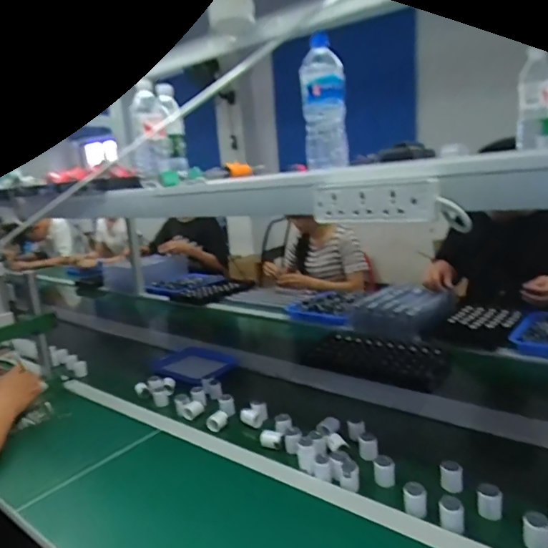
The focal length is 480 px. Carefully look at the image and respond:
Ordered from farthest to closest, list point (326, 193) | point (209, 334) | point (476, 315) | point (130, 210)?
1. point (209, 334)
2. point (476, 315)
3. point (130, 210)
4. point (326, 193)

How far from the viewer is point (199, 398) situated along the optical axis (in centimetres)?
109.4

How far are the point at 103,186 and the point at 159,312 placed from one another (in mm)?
1133

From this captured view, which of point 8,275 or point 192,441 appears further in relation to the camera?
point 8,275

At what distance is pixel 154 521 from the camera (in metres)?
0.901

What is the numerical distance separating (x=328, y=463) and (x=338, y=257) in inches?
47.04

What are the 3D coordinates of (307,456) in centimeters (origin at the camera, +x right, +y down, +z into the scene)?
(5.8, 31.1, 81.0)

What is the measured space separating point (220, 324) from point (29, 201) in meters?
0.996

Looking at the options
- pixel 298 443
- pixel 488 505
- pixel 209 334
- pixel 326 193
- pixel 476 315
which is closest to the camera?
pixel 326 193

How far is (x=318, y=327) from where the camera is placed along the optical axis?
156.0 centimetres

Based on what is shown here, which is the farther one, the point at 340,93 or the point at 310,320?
the point at 310,320

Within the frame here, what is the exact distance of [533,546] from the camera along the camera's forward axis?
624 millimetres

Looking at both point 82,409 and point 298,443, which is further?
point 82,409

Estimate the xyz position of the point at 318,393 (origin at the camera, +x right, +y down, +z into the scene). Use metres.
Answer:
(0.109, 0.290, 1.158)

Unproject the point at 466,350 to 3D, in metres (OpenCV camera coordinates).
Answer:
(0.530, 0.211, 1.308)

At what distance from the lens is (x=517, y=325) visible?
1447 millimetres

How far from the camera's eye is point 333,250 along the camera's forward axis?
1.916 m

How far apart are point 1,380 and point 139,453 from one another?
0.352 metres

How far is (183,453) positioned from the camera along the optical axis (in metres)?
0.924

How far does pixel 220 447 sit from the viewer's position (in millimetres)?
904

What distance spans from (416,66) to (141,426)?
1765 millimetres

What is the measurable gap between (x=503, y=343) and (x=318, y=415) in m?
0.527

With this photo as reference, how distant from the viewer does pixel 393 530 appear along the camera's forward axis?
67.2 cm
